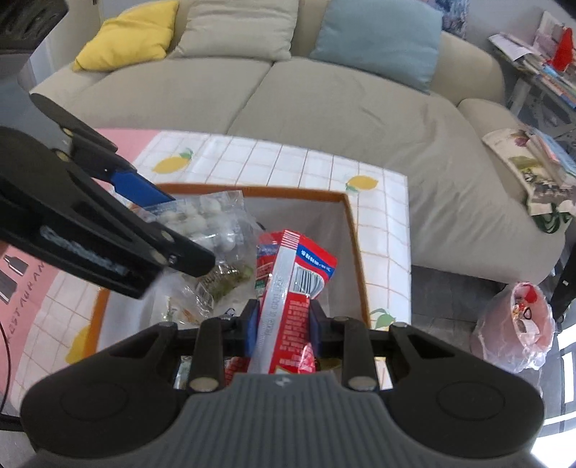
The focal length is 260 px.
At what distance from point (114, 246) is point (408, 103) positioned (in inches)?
32.59

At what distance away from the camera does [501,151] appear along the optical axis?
60.9cm

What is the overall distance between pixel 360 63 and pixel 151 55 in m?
0.810

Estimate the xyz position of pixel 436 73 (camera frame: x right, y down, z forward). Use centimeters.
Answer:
(62.5, -69.6, 81.5)

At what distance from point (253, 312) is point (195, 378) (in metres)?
0.059

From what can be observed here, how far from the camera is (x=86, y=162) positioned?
13.0cm

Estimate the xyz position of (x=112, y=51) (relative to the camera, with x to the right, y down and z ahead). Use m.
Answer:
(-0.708, -0.788, 0.728)

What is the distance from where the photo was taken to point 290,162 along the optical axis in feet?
1.561

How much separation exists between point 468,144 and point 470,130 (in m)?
0.150

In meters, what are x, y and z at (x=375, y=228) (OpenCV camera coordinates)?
(0.140, -0.021, 0.401)

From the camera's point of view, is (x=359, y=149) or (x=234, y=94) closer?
(x=359, y=149)

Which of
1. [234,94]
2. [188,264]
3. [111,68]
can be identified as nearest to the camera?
[188,264]

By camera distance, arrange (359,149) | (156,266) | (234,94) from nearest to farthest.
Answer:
1. (156,266)
2. (359,149)
3. (234,94)

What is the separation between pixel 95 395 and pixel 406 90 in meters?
0.982

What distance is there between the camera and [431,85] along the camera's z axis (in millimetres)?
855

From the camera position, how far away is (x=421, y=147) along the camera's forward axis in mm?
541

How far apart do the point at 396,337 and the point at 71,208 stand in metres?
0.119

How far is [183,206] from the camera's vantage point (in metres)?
0.184

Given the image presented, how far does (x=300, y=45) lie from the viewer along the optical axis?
33.37 inches

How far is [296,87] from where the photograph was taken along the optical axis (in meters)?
0.660

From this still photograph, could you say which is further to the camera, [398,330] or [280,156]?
[280,156]

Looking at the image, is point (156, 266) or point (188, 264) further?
point (188, 264)

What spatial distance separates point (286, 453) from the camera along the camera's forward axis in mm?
36
